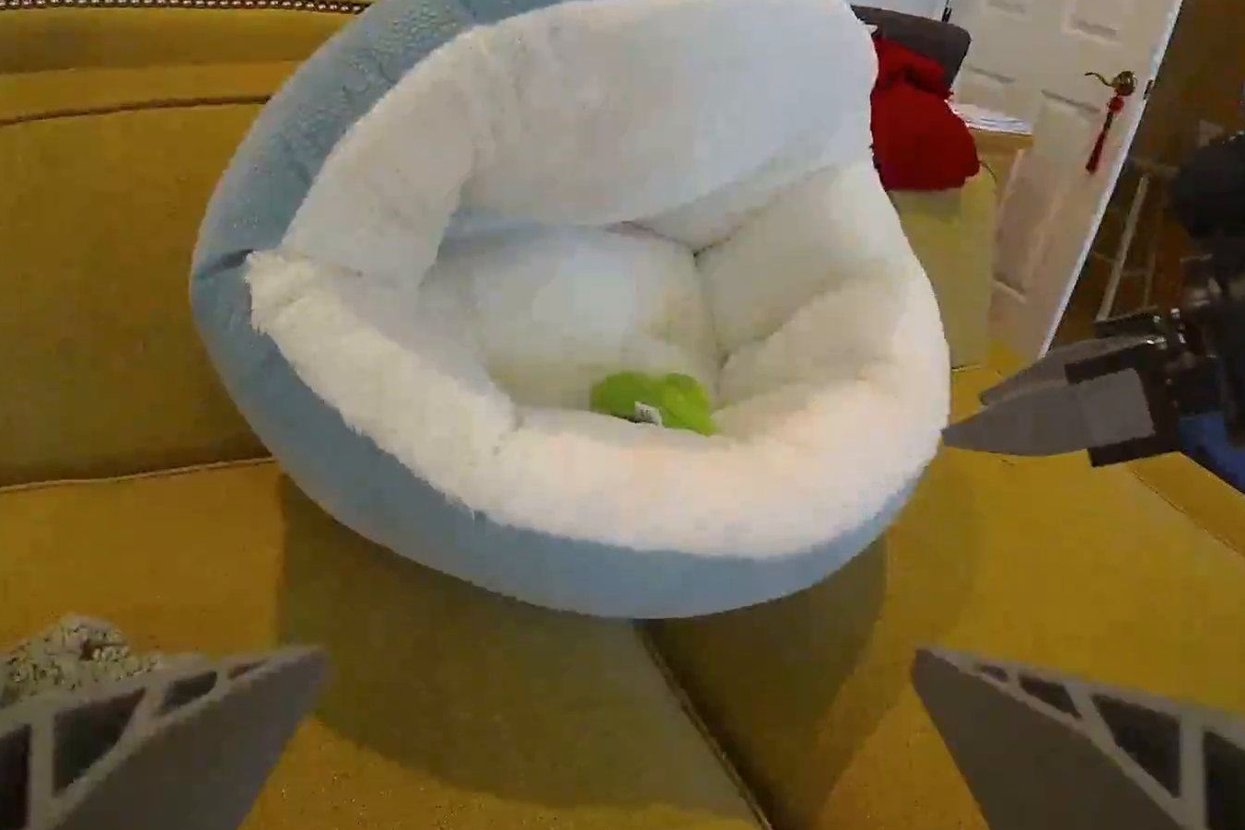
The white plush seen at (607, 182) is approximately 24.1cm in width.
